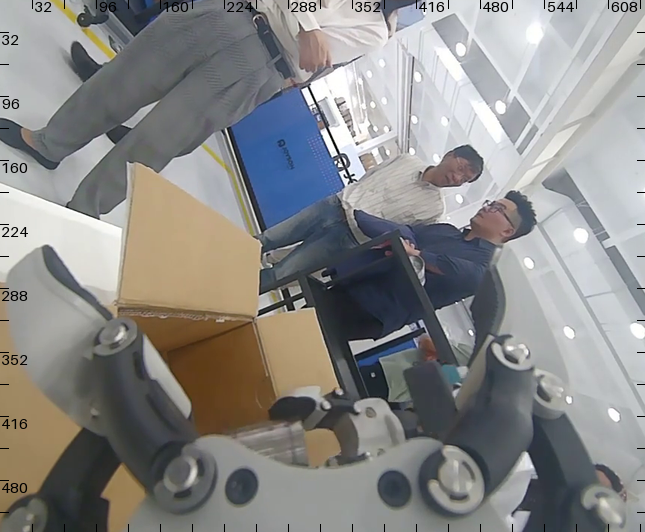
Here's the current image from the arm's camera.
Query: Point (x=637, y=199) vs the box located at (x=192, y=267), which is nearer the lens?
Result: Of point (x=637, y=199) and the box located at (x=192, y=267), the lower depth value goes to the box located at (x=192, y=267).
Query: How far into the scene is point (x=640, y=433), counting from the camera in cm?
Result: Seen from the camera, point (x=640, y=433) lies at a depth of 527 cm.
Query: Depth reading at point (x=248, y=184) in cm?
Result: Seen from the camera, point (x=248, y=184) lies at a depth of 352 cm.
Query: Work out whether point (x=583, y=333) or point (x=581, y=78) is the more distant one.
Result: Out of point (x=583, y=333) and point (x=581, y=78), the one further from the camera is point (x=583, y=333).
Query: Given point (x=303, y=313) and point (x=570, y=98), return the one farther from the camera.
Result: Between point (x=303, y=313) and point (x=570, y=98), the more distant from the lens is point (x=570, y=98).
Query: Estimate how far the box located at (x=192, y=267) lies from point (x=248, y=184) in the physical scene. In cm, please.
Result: Point (x=248, y=184) and the box located at (x=192, y=267) are 331 cm apart.
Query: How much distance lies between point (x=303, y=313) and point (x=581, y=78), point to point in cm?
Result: The estimated distance from point (x=581, y=78) to point (x=303, y=313) is 524 cm.
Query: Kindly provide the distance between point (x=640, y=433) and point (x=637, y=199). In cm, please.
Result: distance from point (x=640, y=433) to point (x=637, y=199) is roughly 353 cm
